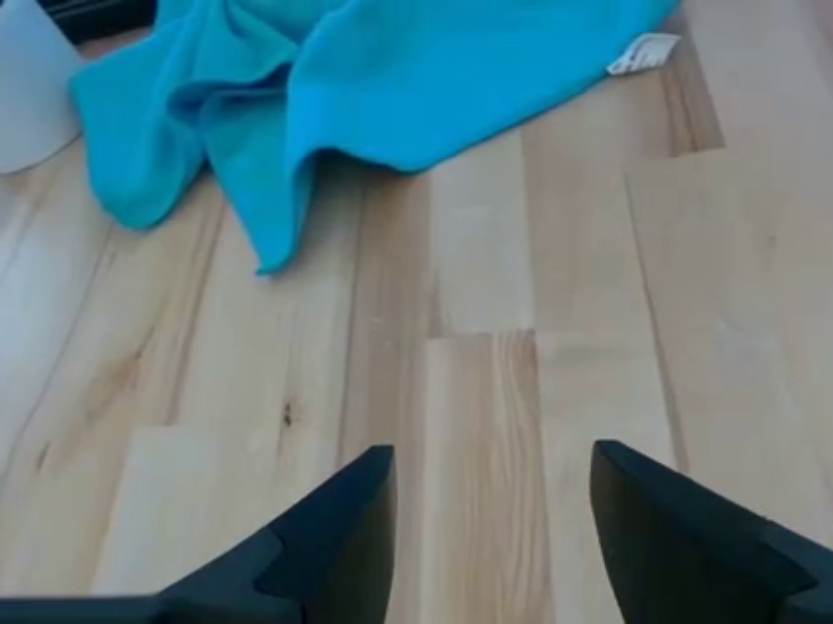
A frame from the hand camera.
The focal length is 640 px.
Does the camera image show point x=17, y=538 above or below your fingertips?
In the camera image, point x=17, y=538 is below the fingertips.
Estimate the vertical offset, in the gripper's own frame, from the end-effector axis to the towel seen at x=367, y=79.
The up/down offset of the towel seen at x=367, y=79 from the tool axis, in the gripper frame, is 8.1 cm up.
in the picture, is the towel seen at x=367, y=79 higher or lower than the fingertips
In the picture, the towel seen at x=367, y=79 appears higher than the fingertips.
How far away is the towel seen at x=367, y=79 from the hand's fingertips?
Straight-line range from the fingertips to the towel seen at x=367, y=79: 28.7 cm.
